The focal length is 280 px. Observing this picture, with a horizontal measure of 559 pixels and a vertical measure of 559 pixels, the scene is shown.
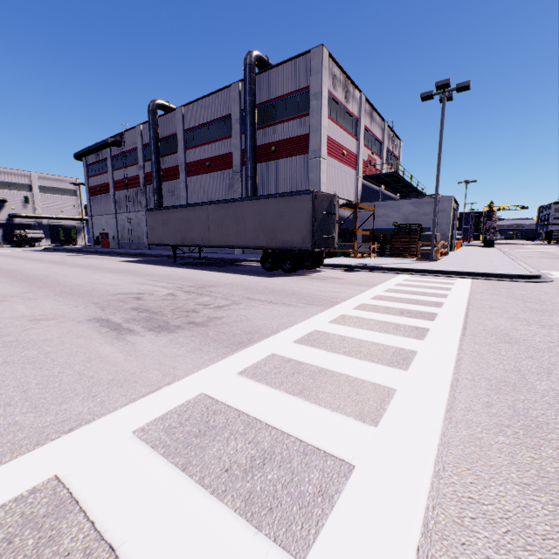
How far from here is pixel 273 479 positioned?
83.8 inches

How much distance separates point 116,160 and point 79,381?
142 ft

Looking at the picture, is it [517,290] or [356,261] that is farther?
[356,261]

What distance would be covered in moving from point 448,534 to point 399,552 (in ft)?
1.19

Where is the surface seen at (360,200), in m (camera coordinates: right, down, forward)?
(8.12, -7.95, 28.09)

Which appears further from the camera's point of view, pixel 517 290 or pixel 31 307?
pixel 517 290

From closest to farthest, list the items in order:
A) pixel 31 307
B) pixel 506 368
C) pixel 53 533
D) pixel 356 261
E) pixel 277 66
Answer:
pixel 53 533 → pixel 506 368 → pixel 31 307 → pixel 356 261 → pixel 277 66

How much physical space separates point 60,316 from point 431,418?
7.64 m

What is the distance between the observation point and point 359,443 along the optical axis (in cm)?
250

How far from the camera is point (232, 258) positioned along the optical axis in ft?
68.9

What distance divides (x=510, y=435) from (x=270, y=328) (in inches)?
152

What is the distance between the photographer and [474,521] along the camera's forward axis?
5.95 ft

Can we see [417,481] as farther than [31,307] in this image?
No

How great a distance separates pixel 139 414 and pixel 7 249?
5985 centimetres

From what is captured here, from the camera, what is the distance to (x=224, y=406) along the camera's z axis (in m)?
3.04

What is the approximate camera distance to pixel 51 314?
6.76 m

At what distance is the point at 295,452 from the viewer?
240 centimetres

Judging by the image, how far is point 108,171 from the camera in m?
39.0

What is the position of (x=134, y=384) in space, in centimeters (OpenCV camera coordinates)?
(-182, 132, 350)

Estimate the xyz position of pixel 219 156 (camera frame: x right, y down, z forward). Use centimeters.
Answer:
(-574, -1178, 2683)

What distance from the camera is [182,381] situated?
11.8ft

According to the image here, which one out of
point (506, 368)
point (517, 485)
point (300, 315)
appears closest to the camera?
point (517, 485)

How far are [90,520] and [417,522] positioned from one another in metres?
2.13
